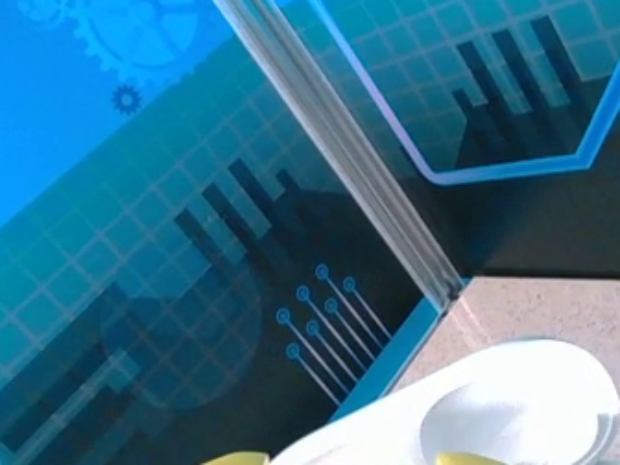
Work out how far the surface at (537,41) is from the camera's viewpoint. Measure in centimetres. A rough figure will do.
62
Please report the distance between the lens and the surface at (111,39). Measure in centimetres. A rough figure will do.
74
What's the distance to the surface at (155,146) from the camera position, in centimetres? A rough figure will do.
76
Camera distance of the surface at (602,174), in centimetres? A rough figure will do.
67
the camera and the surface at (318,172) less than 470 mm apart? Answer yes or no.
no
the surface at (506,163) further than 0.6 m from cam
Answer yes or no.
yes
